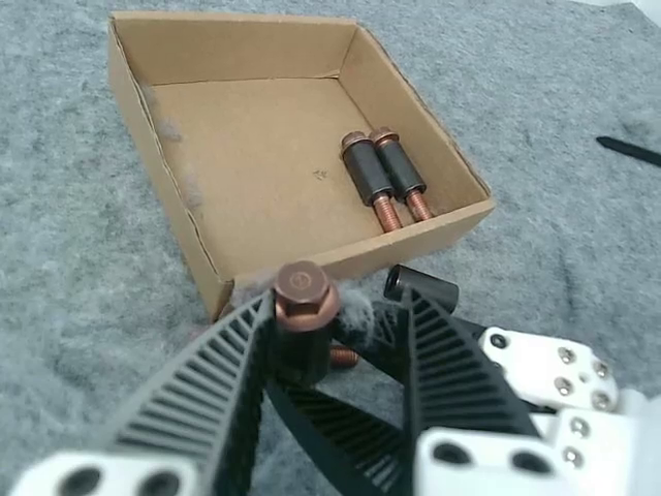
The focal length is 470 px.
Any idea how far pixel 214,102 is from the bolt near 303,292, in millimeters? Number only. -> 196
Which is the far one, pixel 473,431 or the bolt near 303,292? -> bolt near 303,292
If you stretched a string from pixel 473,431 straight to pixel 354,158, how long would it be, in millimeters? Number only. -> 201
